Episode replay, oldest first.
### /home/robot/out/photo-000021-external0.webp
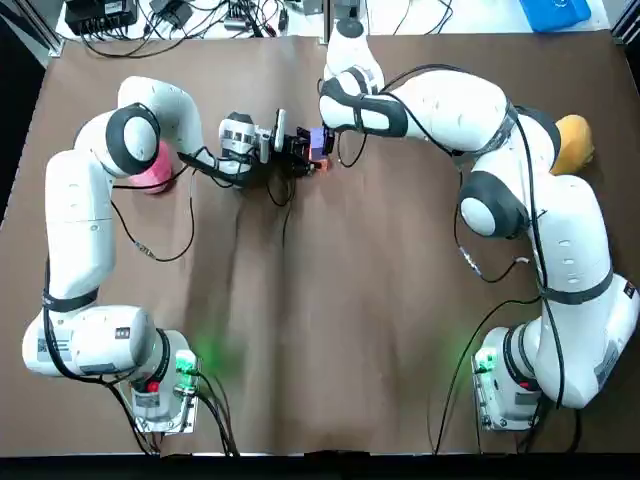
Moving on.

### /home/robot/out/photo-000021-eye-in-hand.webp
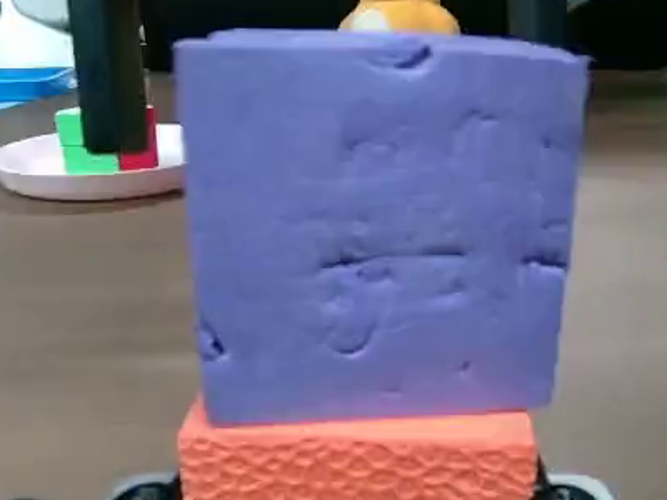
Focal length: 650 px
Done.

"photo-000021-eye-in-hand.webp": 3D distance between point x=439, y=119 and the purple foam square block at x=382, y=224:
1.7 cm
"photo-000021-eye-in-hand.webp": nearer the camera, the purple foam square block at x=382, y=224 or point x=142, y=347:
the purple foam square block at x=382, y=224
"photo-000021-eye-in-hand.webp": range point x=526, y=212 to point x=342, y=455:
4.6 cm
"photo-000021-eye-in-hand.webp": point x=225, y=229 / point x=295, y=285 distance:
1.3 cm
